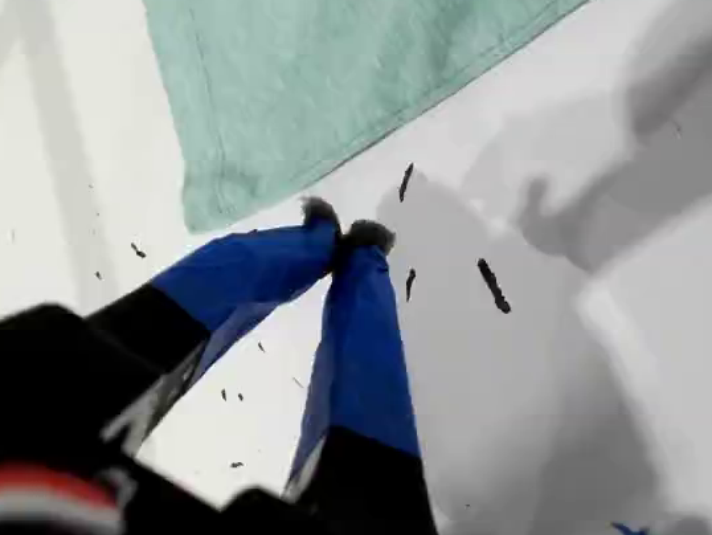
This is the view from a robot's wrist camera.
**Question:** Which of the two, the spot at pixel (x=236, y=379) or the spot at pixel (x=527, y=269), is further from the camera?
**Answer:** The spot at pixel (x=236, y=379)

**Question:** Which of the two, the spot at pixel (x=13, y=88) or the spot at pixel (x=499, y=159), is further from the camera?
**Answer:** The spot at pixel (x=13, y=88)

**Question:** Which of the two, the spot at pixel (x=62, y=297) or the spot at pixel (x=610, y=322), is further from the camera?
**Answer:** The spot at pixel (x=62, y=297)

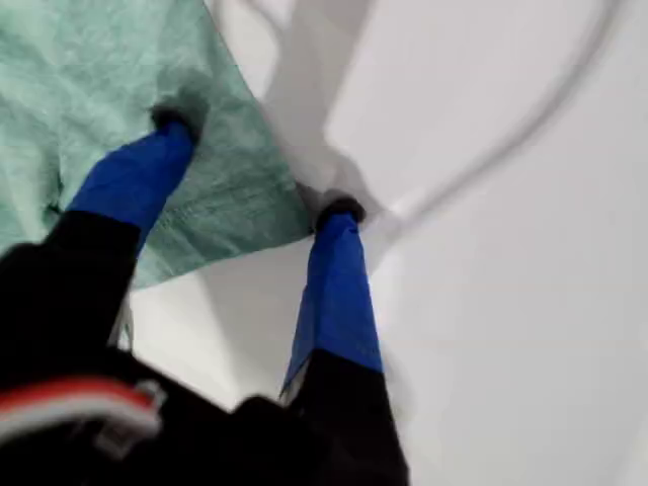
**Question:** Which of the two, the spot at pixel (x=458, y=385) or the spot at pixel (x=531, y=133), is further from the camera?
**Answer:** The spot at pixel (x=458, y=385)

**Question:** Which of the two, the spot at pixel (x=176, y=228) or the spot at pixel (x=515, y=466), is further from the camera?
**Answer:** The spot at pixel (x=515, y=466)

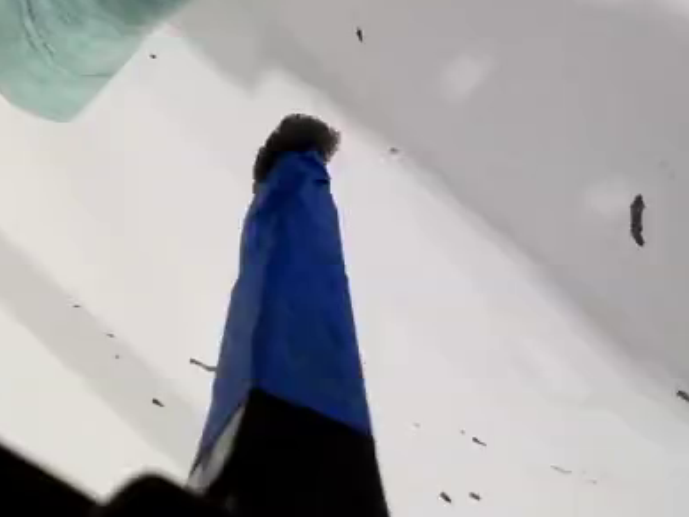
**Question:** Which of the two, the spot at pixel (x=386, y=134) or the spot at pixel (x=681, y=68), is further from the camera?
**Answer:** The spot at pixel (x=386, y=134)

**Question:** Which of the two, the spot at pixel (x=627, y=304) or the spot at pixel (x=419, y=393), is further from the camera?
**Answer:** The spot at pixel (x=419, y=393)

